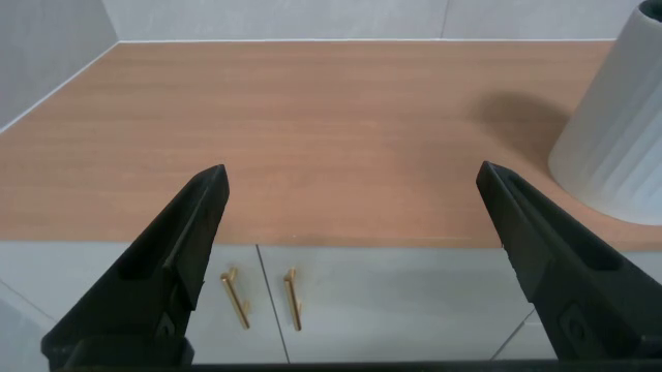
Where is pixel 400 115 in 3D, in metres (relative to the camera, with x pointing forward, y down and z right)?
(0.555, -0.120, 0.114)

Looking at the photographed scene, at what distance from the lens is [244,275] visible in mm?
427

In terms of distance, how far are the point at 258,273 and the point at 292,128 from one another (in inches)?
9.03

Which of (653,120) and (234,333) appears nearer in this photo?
(653,120)

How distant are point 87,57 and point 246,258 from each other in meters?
0.638

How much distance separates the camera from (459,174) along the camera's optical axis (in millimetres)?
448

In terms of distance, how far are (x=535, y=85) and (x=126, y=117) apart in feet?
2.434

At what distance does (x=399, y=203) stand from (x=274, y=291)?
0.213 meters

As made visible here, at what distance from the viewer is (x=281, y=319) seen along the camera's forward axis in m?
0.545

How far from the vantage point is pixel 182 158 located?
47.4cm

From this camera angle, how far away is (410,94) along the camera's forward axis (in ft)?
1.992

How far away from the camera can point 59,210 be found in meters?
0.406

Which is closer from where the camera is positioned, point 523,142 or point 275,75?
point 523,142

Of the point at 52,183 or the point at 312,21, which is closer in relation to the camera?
the point at 52,183

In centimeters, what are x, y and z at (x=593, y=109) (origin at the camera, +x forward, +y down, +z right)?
(37.5, -8.9, 29.6)

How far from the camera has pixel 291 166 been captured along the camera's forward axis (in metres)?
0.459

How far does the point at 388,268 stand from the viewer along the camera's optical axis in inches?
16.18

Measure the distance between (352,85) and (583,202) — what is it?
0.410 metres

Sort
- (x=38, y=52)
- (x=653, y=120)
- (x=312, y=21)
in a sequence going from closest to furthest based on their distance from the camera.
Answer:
1. (x=653, y=120)
2. (x=38, y=52)
3. (x=312, y=21)

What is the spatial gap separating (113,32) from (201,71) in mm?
297

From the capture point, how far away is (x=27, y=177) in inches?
17.72

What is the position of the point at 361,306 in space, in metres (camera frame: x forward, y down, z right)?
(0.502, 0.178, 0.045)

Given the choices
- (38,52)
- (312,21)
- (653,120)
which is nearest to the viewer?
(653,120)
